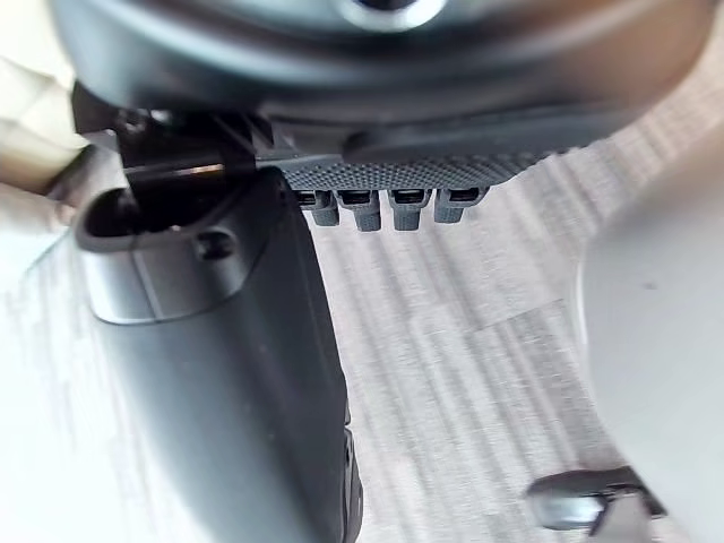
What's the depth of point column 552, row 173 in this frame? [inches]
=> 23.5
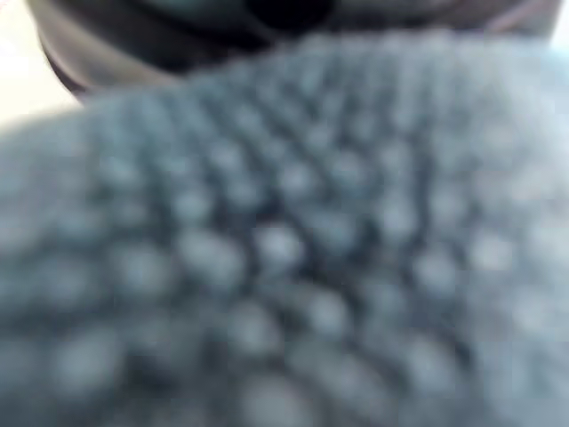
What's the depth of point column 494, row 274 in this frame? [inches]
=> 1.1
